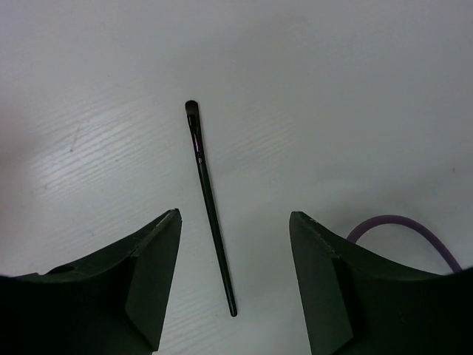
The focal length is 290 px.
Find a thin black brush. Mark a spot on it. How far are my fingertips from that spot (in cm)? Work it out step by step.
Where the fingertips would meet: at (234, 217), depth: about 14.9 cm
Thin black brush: at (208, 208), depth: about 23.2 cm
Forward = object depth - fingertip depth = 23.2 - 14.9 = 8.3 cm
Right of the fingertips: about -2.0 cm
Down from the fingertips: about 0.4 cm
Distance = sqrt(forward^2 + right^2 + down^2) = sqrt(8.3^2 + (-2.0)^2 + 0.4^2) = 8.5 cm
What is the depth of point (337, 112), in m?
0.241
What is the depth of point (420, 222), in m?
0.243
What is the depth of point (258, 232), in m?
0.237
